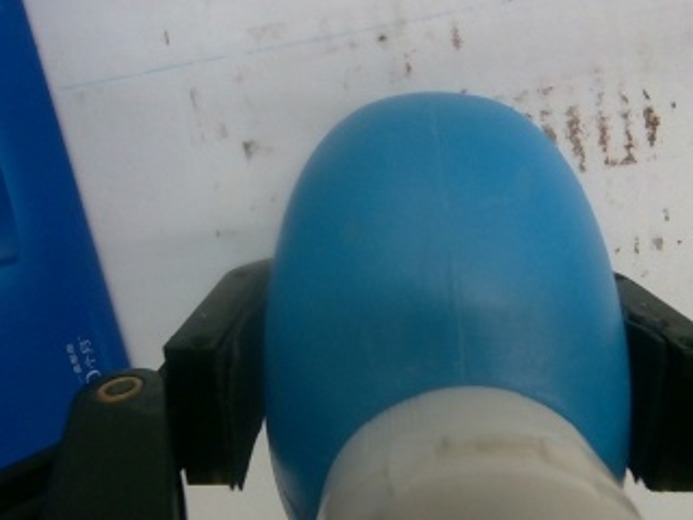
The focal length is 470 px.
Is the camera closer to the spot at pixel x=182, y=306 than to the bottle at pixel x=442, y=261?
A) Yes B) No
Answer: B
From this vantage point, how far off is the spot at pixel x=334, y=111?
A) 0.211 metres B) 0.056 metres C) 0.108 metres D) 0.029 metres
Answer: A
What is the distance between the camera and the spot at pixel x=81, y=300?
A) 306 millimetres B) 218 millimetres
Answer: B
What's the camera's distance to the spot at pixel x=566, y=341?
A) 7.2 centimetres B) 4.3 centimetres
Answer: A
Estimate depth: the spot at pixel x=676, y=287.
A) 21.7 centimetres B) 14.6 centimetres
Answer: A
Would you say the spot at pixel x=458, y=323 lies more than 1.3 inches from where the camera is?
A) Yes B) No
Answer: A
